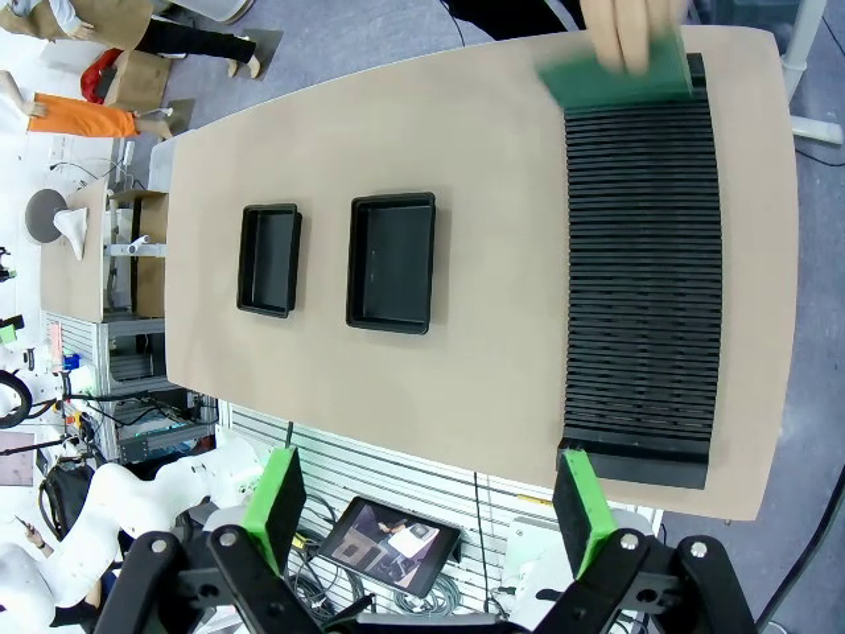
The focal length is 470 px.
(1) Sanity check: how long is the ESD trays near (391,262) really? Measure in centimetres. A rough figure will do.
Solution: At full length, the ESD trays near (391,262) measures close to 19 cm.
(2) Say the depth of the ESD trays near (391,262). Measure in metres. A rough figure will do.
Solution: The z-distance from the camera to the ESD trays near (391,262) is 0.68 m.
